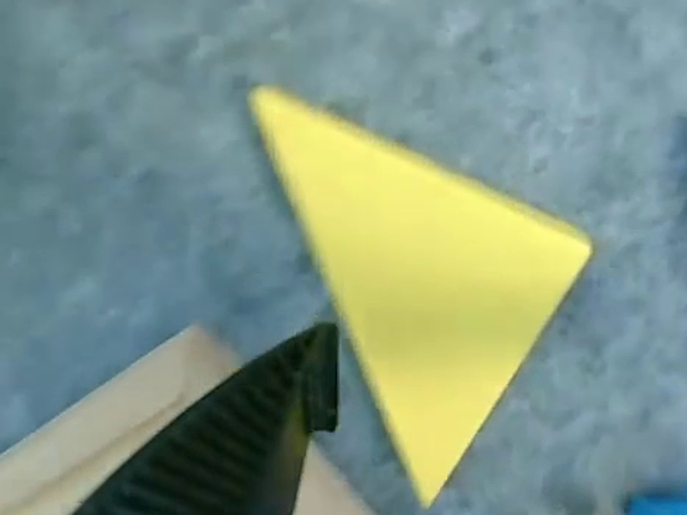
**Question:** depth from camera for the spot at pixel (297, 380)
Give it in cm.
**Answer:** Approximately 10.7 centimetres.

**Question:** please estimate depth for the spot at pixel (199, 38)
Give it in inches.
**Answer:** That's 4.9 inches.

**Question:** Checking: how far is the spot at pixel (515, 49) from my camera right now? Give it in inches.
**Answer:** I'd estimate 4.6 inches.

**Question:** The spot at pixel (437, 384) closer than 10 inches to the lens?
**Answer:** yes

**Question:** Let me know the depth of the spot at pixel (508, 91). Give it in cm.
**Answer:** I'd say 11.9 centimetres.

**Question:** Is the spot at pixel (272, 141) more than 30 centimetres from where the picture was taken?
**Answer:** no

